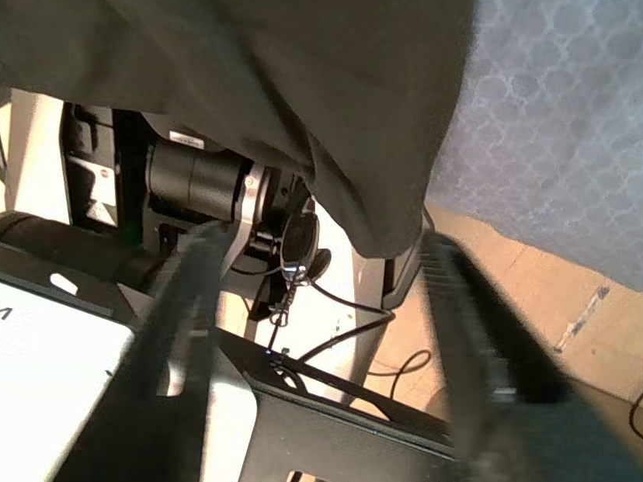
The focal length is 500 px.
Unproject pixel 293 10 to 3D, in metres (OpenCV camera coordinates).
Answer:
(-0.007, -0.060, 0.129)

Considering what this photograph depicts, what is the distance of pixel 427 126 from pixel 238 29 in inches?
2.32

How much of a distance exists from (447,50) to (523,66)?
1.8 cm

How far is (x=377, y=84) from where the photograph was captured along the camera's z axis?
134 mm

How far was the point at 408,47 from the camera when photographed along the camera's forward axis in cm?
12.5

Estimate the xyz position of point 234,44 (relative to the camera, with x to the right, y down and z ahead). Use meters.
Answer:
(-0.025, -0.056, 0.141)

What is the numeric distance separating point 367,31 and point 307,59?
0.77 inches

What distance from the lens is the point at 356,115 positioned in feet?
0.47

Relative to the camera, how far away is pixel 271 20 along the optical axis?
13.4 centimetres

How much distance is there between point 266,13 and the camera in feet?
0.44

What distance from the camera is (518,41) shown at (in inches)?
4.67

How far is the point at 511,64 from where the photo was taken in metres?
0.12

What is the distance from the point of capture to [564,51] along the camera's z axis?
0.12 m
